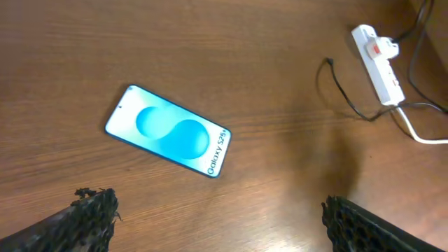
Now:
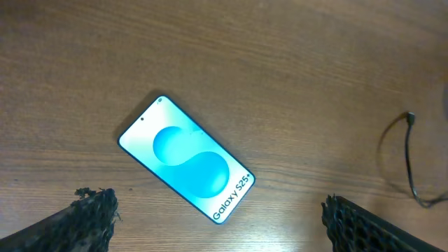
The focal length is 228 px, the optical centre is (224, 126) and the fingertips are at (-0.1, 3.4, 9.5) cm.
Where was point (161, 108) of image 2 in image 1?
[133, 95]
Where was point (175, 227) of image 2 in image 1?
[178, 192]
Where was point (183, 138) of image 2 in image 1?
[160, 114]
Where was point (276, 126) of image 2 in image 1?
[233, 90]
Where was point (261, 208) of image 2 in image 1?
[246, 157]
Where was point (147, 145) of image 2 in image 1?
[131, 127]
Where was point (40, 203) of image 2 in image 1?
[47, 203]
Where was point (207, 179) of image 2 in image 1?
[191, 142]
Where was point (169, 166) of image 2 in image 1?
[155, 139]
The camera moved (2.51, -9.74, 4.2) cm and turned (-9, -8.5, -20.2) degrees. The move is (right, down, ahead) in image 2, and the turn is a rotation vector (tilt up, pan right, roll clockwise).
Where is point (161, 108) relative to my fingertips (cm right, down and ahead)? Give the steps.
Same point in image 1: (133, 95)
Lens distortion: small
With the camera's turn undone = (133, 95) rotated by (9, 8.5, 20.2) degrees = (189, 36)
Disparity in y = 36 - 108 = -72 px
Pixels from centre = 36 - 126 = -90 px
Depth = (focal length × move down - pixels from centre × move ahead) / disparity = (228 × (-9.74) - (-90) × 4.2) / (-72) = (-2220.72 - (-378)) / (-72) = -1842.72 / (-72) = 25.6 cm
Right of the camera = (x - centre x) × depth / focal length = (161 - 224) × 25.6 / 228 = -7.1 cm
Down from the camera = (y - centre y) × depth / focal length = (108 - 126) × 25.6 / 228 = -2.0 cm
Offset = (right, down, depth) - fingertips = (-7.1, -2.0, 25.6) - (-0.1, 3.4, 9.5) = (-7.0, -5.4, 16.1) cm
Between the fingers? no
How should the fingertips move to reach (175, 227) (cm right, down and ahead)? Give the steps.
Same point in image 1: (178, 192)
Lens distortion: small
With the camera's turn undone = (178, 192) rotated by (9, 8.5, 20.2) degrees = (200, 141)
Disparity in y = 141 - 227 = -86 px
Pixels from centre = 141 - 126 = 15 px
Depth = (focal length × move down - pixels from centre × move ahead) / disparity = (228 × (-9.74) - 15 × 4.2) / (-86) = (-2220.72 - 63) / (-86) = -2283.72 / (-86) = 26.6 cm
Right of the camera ≈ -5.8 cm
Down from the camera ≈ 11.9 cm
Offset = (right, down, depth) - fingertips = (-5.8, 11.9, 26.6) - (-0.1, 3.4, 9.5) = (-5.7, 8.5, 17.1) cm
Between the fingers? no
